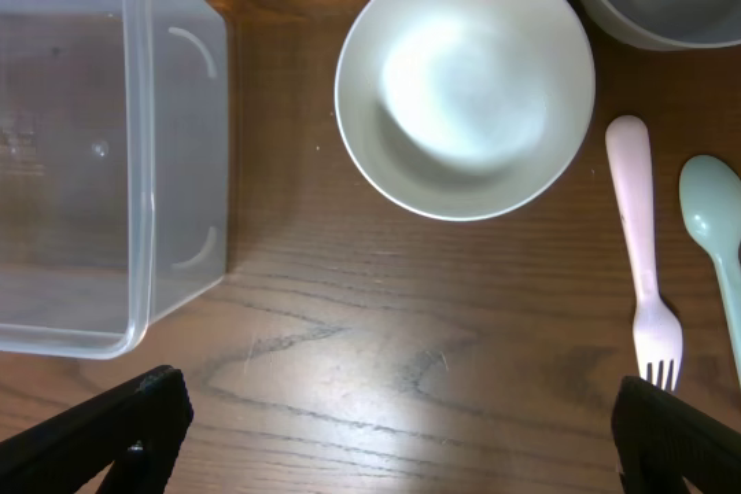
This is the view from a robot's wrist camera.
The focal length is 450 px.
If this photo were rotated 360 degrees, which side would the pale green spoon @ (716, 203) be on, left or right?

right

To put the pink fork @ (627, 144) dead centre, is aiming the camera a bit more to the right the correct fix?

yes

